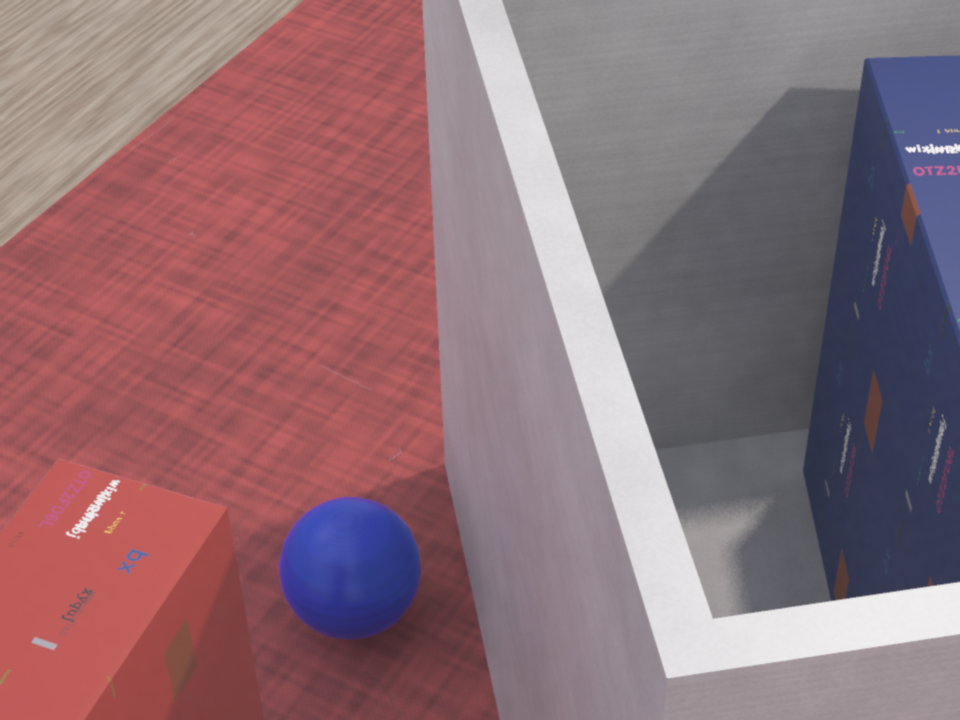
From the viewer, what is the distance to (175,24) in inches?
89.53

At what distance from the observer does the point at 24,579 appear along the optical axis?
332mm

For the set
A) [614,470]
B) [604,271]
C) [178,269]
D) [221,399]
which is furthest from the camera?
[178,269]

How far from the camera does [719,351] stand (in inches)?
22.34

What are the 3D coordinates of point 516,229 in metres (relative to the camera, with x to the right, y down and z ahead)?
(0.007, -0.026, 0.351)

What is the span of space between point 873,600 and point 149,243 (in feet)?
1.530

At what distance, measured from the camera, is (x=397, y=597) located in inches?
20.47

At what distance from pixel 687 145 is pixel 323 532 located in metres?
0.155

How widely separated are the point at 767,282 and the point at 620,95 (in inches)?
3.59

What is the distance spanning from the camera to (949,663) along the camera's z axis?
26.6 cm

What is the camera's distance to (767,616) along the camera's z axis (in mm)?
264

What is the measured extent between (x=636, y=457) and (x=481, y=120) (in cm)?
11.9

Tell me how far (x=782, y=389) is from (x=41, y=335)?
26.9cm

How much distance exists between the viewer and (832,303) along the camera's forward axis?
20.76 inches

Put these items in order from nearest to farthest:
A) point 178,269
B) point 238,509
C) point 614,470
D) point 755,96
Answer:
point 614,470
point 755,96
point 238,509
point 178,269

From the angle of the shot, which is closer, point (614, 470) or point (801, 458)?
point (614, 470)

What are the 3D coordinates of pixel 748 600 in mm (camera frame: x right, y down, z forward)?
(83, 74, 545)

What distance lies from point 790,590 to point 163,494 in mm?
259

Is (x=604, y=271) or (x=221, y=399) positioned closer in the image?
(x=604, y=271)

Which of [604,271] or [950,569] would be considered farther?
[604,271]

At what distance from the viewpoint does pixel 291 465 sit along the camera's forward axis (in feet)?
1.954

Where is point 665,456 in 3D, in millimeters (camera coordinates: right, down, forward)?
(62, 32, 591)

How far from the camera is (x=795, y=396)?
0.587m
